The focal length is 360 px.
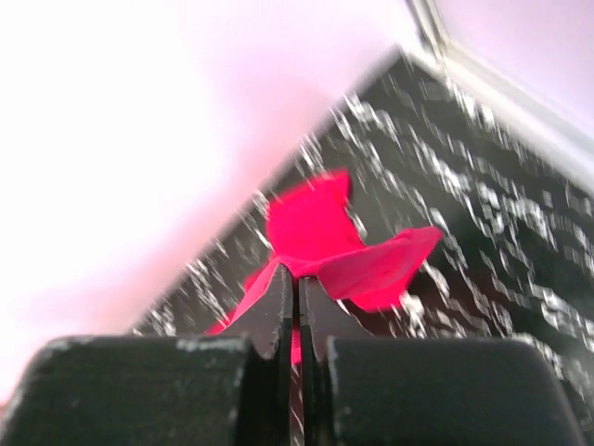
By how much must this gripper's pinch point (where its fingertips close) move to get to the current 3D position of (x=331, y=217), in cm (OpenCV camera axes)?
(5.5, -3.5, 47.6)

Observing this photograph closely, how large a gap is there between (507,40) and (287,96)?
31.8cm

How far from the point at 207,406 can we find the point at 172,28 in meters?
0.50

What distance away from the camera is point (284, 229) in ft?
2.23

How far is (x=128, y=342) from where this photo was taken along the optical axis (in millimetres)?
34

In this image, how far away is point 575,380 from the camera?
0.40 metres

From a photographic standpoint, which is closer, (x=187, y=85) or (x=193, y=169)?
(x=187, y=85)

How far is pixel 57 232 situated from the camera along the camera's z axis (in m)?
0.57

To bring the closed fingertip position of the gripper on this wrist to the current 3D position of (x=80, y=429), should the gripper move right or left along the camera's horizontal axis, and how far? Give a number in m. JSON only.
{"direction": "left", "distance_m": 0.016}

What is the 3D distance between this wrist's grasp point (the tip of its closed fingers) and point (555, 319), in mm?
416

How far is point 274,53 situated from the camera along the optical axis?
1.735 ft

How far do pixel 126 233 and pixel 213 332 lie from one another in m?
0.25

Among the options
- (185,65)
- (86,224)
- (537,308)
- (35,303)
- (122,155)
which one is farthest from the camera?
(35,303)

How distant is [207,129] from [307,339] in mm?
541

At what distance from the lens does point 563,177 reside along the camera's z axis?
447mm

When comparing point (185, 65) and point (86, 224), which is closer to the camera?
point (185, 65)

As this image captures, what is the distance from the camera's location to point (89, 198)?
55.3 cm

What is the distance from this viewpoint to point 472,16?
0.48 m

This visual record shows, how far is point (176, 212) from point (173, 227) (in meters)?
0.04

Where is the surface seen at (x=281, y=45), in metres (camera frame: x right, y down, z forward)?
(-0.028, -0.263, 0.526)

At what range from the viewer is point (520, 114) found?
1.612 feet

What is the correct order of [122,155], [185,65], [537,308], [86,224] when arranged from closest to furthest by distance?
[537,308], [185,65], [122,155], [86,224]

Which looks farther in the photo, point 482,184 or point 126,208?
point 126,208

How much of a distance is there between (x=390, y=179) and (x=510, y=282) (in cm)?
22.7

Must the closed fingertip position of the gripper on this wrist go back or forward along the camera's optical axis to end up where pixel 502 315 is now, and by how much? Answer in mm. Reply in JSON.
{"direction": "forward", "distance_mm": 304}

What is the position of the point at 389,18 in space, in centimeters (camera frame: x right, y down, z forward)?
(14.3, -33.6, 58.0)

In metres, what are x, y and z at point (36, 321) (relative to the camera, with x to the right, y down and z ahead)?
(-0.509, 0.181, 0.692)
